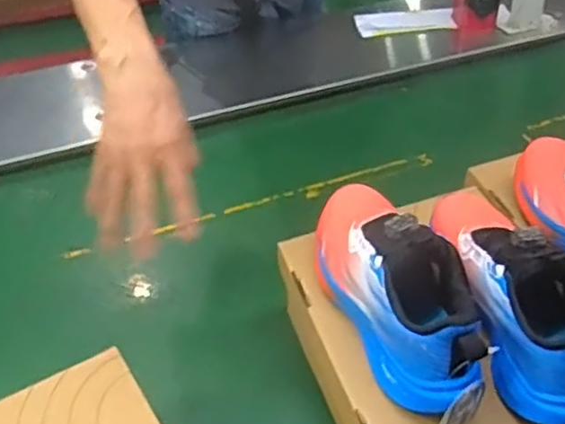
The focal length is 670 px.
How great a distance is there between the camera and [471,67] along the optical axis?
1.190m

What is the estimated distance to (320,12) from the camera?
1.304 m

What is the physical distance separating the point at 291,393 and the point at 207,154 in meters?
0.438

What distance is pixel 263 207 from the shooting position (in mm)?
916

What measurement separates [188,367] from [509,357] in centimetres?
35.1

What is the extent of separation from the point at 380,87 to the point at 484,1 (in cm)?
23.8

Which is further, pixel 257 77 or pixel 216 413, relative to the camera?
pixel 257 77

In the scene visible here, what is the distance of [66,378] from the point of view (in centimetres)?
59.9

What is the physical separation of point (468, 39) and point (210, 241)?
62.3cm

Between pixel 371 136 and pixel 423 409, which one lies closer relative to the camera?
pixel 423 409

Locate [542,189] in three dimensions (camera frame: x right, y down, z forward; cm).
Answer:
(26.8, -2.2, 67.6)

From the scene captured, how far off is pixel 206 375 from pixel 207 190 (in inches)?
14.75

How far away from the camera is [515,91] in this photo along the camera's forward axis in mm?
1185

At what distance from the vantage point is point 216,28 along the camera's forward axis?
119.2 cm

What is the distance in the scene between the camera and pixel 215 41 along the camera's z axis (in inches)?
47.90

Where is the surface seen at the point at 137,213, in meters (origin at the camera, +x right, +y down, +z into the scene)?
(-0.132, 0.001, 0.629)

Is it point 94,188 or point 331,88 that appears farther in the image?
point 331,88

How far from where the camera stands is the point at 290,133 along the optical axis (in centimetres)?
108.3

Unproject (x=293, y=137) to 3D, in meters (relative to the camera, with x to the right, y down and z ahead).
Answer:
(0.018, -0.120, 1.085)

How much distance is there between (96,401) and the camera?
0.583 m

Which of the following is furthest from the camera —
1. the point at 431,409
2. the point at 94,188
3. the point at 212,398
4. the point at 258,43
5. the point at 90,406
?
the point at 258,43

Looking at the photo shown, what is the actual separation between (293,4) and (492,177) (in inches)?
25.95

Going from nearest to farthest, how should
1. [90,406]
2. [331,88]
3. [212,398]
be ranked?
[90,406] → [212,398] → [331,88]
